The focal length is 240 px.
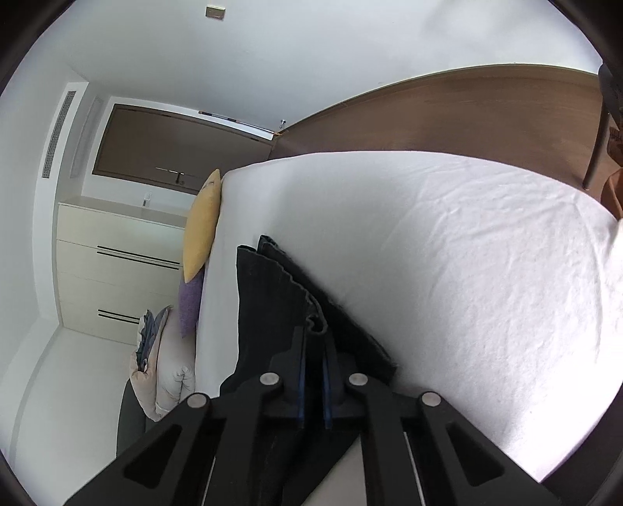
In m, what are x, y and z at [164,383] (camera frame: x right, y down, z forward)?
(-0.782, 0.603, 0.979)

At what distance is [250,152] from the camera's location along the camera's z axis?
8.311 feet

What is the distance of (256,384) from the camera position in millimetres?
74

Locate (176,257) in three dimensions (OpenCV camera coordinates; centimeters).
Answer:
(-136.7, -11.3, 213.3)

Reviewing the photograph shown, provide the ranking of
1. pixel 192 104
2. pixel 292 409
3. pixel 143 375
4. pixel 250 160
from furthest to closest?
pixel 250 160, pixel 192 104, pixel 143 375, pixel 292 409

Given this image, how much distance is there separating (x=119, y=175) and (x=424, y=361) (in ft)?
10.109

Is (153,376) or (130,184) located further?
(130,184)

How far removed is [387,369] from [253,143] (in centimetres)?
295.2

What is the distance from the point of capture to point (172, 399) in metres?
1.021

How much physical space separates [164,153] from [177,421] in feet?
9.703

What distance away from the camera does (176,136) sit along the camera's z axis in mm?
2115

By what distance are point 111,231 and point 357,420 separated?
264.3cm

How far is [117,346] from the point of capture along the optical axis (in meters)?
1.805

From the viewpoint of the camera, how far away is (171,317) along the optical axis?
1191 mm

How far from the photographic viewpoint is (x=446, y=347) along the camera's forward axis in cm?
7.8

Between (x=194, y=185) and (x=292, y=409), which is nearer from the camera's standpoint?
(x=292, y=409)

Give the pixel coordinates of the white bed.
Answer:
(467, 253)

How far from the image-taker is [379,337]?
0.106 meters
